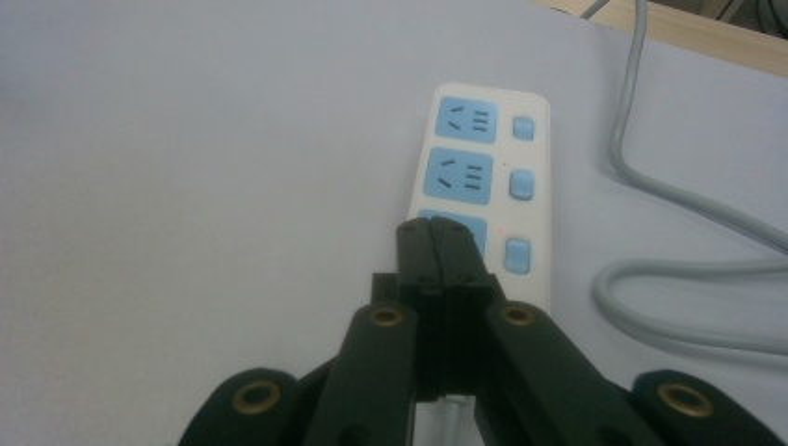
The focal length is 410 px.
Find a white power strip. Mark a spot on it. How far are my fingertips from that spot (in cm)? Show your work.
Where the fingertips would meet: at (425, 246), depth ≈ 11.2 cm
White power strip: at (482, 177), depth ≈ 21.1 cm
Forward = object depth - fingertip depth = 21.1 - 11.2 = 9.9 cm
Right of the fingertips ≈ 3.8 cm
Down from the fingertips ≈ -3.0 cm
Distance = √(forward² + right² + down²) = √(9.9² + 3.8² + (-3.0)²) = 11.0 cm
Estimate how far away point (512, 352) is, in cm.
6.4
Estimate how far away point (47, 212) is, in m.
0.23
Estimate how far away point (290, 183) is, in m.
0.24
